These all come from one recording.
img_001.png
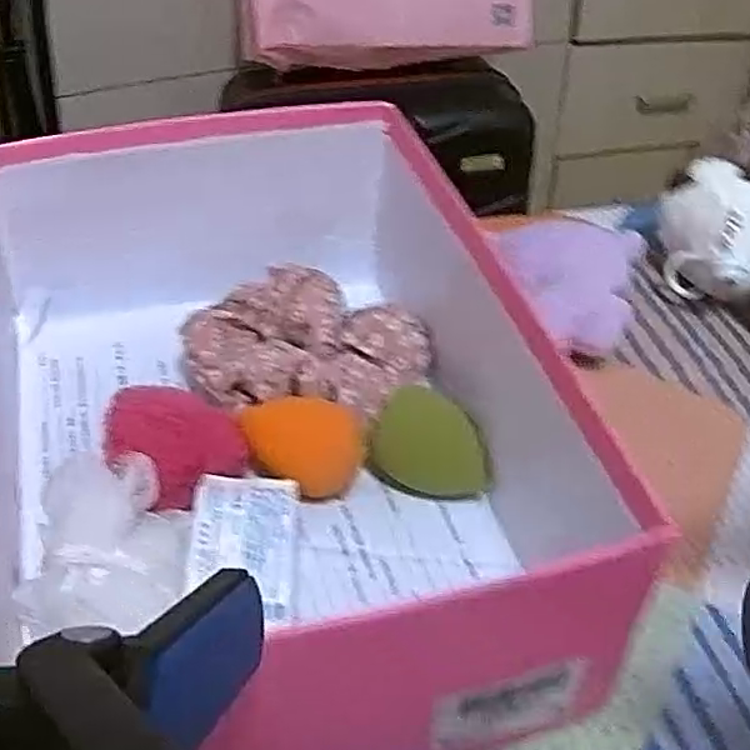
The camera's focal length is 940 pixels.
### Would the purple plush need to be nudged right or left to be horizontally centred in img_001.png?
left

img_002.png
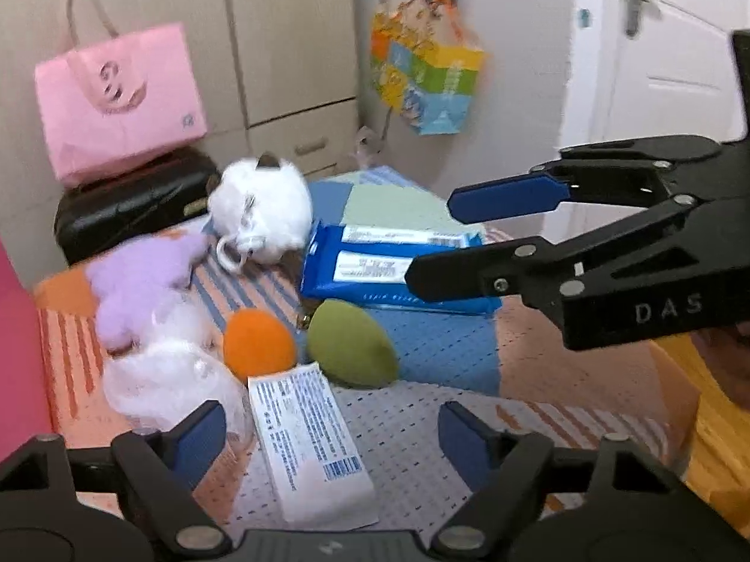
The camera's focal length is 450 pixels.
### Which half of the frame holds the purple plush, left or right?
left

